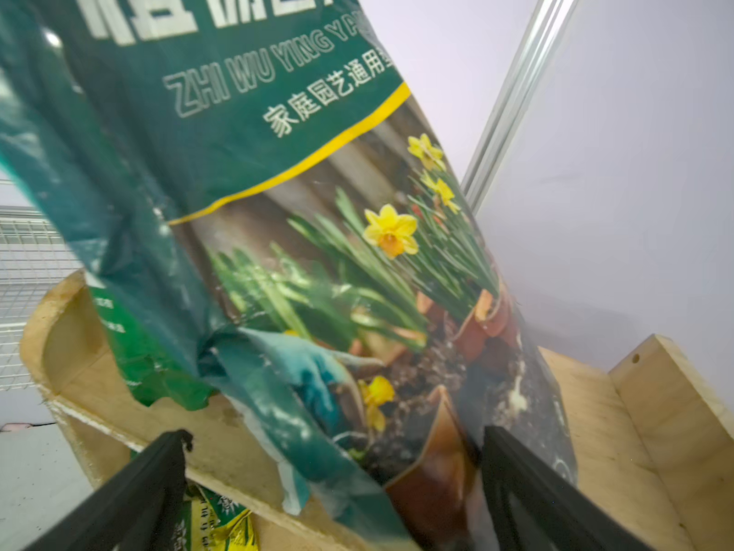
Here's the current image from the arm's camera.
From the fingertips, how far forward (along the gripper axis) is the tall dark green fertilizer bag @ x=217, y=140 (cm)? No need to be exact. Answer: 4 cm
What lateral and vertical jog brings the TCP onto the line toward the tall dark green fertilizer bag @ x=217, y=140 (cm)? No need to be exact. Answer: left: 4 cm and up: 8 cm
